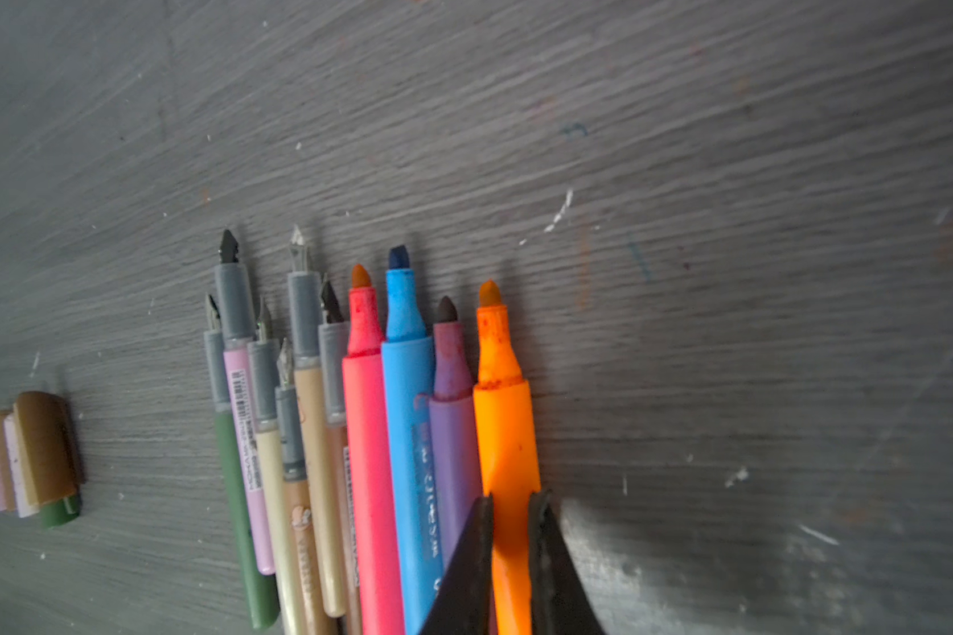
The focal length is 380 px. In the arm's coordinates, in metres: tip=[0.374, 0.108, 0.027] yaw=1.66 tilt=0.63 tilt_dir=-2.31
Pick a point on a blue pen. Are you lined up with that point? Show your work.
Blue pen: at (406, 346)
Spot straight below the gripper: (514, 513)
Gap right in the image ≈ -0.033 m
Gap up in the image ≈ 0.037 m
Image right, in the arm's axes = (cos(yaw), sin(yaw)) = (cos(1.66), sin(1.66)) = (-0.089, 0.996)
Image up, in the arm's axes = (-sin(yaw), cos(yaw)) = (-0.996, -0.089)
Move = gap right * image right + gap up * image up = -0.033 * (-0.089, 0.996) + 0.037 * (-0.996, -0.089) = (-0.034, -0.036) m
New position = tip + move = (0.374, 0.108) + (-0.034, -0.036) = (0.340, 0.072) m
Distance to move = sqrt((-0.034)^2 + (-0.036)^2) = 0.050 m
Lined up (within 0.02 m)? 0.050 >= 0.02, so no
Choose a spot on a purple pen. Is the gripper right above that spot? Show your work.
Purple pen: at (452, 401)
Spot straight below the gripper: (514, 513)
Gap right in the image ≈ -0.018 m
Gap up in the image ≈ 0.024 m
Image right, in the arm's axes = (cos(yaw), sin(yaw)) = (cos(1.66), sin(1.66)) = (-0.089, 0.996)
Image up, in the arm's axes = (-sin(yaw), cos(yaw)) = (-0.996, -0.089)
Move = gap right * image right + gap up * image up = -0.018 * (-0.089, 0.996) + 0.024 * (-0.996, -0.089) = (-0.022, -0.020) m
New position = tip + move = (0.374, 0.108) + (-0.022, -0.020) = (0.352, 0.088) m
Distance to move = sqrt((-0.022)^2 + (-0.020)^2) = 0.030 m
Lined up (within 0.02 m)? 0.030 >= 0.02, so no
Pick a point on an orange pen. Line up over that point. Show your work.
Orange pen: at (501, 391)
Spot straight below the gripper: (514, 513)
Gap right in the image ≈ -0.004 m
Gap up in the image ≈ 0.027 m
Image right, in the arm's axes = (cos(yaw), sin(yaw)) = (cos(1.66), sin(1.66)) = (-0.089, 0.996)
Image up, in the arm's axes = (-sin(yaw), cos(yaw)) = (-0.996, -0.089)
Move = gap right * image right + gap up * image up = -0.004 * (-0.089, 0.996) + 0.027 * (-0.996, -0.089) = (-0.027, -0.006) m
New position = tip + move = (0.374, 0.108) + (-0.027, -0.006) = (0.347, 0.102) m
Distance to move = sqrt((-0.027)^2 + (-0.006)^2) = 0.028 m
Lined up before moving (within 0.02 m)? 0.028 >= 0.02, so no
